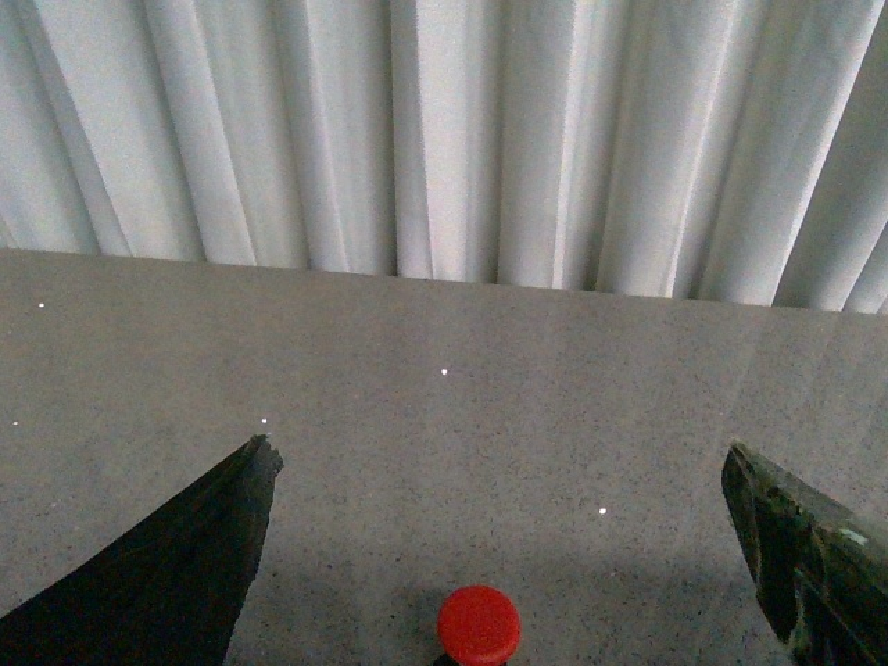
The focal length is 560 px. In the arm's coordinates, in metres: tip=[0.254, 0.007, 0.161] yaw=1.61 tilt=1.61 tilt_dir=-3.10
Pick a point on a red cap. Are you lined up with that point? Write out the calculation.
Red cap: pixel (479, 625)
Where the gripper would land, going straight down: below the picture
Gap right in the picture ≈ 0.011 m
Gap up in the picture ≈ 0.079 m
Picture right, in the arm's axes = (cos(yaw), sin(yaw)) = (cos(1.61), sin(1.61)) = (-0.039, 0.999)
Picture up, in the arm's axes = (-sin(yaw), cos(yaw)) = (-0.999, -0.039)
Move = gap right * picture right + gap up * picture up = 0.011 * (-0.039, 0.999) + 0.079 * (-0.999, -0.039) = (-0.079, 0.008) m
New position = tip + move = (0.254, 0.007) + (-0.079, 0.008) = (0.175, 0.015) m
Length of the move = sqrt((-0.079)^2 + 0.008^2) = 0.079 m
Lined up (within 0.02 m)? 0.079 >= 0.02, so no
